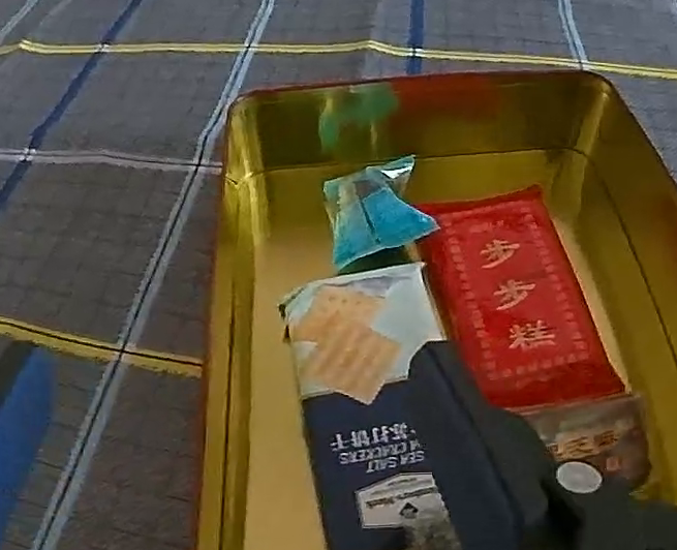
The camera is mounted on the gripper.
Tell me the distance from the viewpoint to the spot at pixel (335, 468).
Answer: About 19.9 centimetres
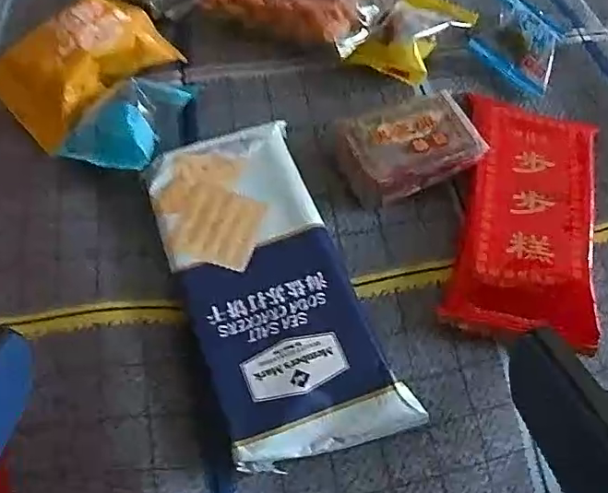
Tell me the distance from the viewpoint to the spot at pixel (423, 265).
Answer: About 20.4 centimetres
